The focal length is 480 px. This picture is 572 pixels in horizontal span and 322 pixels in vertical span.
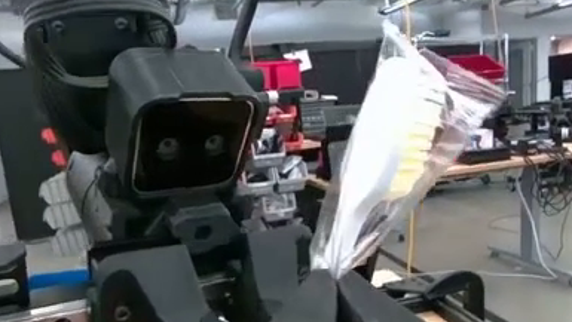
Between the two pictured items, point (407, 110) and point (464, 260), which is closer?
point (407, 110)

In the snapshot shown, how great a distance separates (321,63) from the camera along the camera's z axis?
16.682ft

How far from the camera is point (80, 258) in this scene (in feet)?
8.46

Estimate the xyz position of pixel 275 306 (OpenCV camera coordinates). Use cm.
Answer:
(-0.4, 5.0, 16.2)

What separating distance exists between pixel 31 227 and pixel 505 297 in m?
3.82

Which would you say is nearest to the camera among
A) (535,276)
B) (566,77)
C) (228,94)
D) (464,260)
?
(228,94)

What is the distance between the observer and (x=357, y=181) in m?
0.11

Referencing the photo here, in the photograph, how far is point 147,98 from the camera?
0.16m

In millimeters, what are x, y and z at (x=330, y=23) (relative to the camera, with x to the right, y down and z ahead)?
(473, -1464, 5285)

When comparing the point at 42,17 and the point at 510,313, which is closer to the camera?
the point at 42,17

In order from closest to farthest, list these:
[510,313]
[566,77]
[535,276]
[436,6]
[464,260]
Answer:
[510,313] < [535,276] < [464,260] < [566,77] < [436,6]

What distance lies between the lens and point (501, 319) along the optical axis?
2.34m

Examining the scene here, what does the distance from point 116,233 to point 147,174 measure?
2.8cm

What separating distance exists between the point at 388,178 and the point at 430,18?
222.75 inches

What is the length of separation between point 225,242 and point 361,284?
0.342 feet

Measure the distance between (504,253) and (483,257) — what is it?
15.1 centimetres

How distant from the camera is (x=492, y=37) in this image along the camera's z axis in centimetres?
532.9

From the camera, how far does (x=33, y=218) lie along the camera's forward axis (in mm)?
4184

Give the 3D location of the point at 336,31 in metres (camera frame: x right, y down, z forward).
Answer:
(0.539, -1.373, 5.295)

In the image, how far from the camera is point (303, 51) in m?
5.12

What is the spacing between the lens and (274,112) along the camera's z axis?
224.1 centimetres

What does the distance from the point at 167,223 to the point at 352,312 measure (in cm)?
11.8

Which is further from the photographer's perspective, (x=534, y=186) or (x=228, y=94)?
(x=534, y=186)
